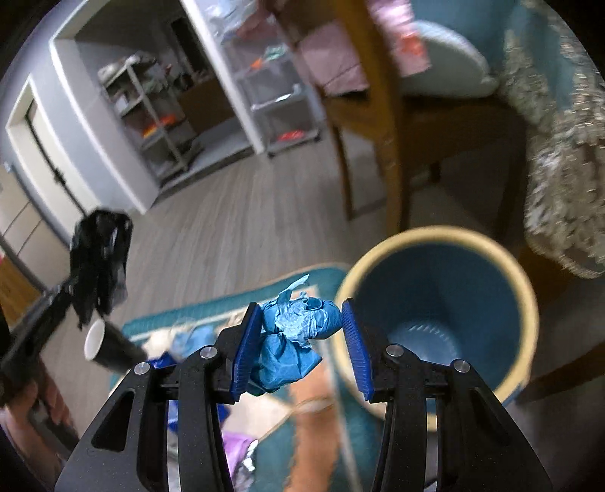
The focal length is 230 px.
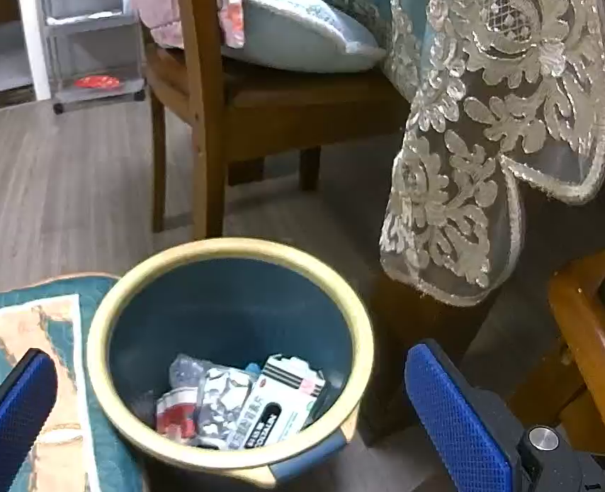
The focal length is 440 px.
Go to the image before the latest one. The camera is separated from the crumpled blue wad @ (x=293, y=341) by 101mm.
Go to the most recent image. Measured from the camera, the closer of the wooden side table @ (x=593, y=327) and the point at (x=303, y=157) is the wooden side table @ (x=593, y=327).
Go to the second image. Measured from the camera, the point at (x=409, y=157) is 341mm away.
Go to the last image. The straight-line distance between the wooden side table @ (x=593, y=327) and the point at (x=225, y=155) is 401mm.
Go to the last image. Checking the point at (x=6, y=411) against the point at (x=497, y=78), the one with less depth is the point at (x=6, y=411).
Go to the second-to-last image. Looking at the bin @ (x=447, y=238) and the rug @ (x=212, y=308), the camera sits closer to the bin.
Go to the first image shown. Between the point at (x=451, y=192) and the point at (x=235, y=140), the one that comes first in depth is the point at (x=451, y=192).
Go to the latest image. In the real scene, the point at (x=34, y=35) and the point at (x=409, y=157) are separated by 1562mm, point to point.
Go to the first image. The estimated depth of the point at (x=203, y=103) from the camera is 2557mm.
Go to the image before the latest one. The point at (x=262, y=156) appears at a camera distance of 1410mm.
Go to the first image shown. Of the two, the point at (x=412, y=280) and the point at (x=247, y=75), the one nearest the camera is the point at (x=412, y=280).
